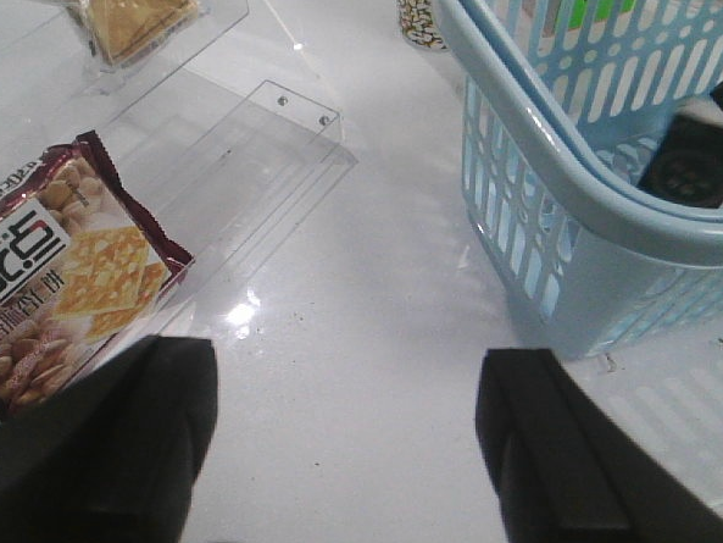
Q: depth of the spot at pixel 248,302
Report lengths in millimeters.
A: 426 millimeters
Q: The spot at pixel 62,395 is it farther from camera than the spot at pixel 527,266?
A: No
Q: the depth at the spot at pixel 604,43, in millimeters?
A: 411 millimeters
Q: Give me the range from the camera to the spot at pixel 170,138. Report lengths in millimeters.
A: 517 millimeters
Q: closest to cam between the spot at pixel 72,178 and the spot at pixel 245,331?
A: The spot at pixel 72,178
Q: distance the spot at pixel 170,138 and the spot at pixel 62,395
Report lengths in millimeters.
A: 468 millimeters
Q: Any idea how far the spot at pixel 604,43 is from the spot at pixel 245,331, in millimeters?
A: 317 millimeters
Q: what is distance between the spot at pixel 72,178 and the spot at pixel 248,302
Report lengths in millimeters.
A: 143 millimeters
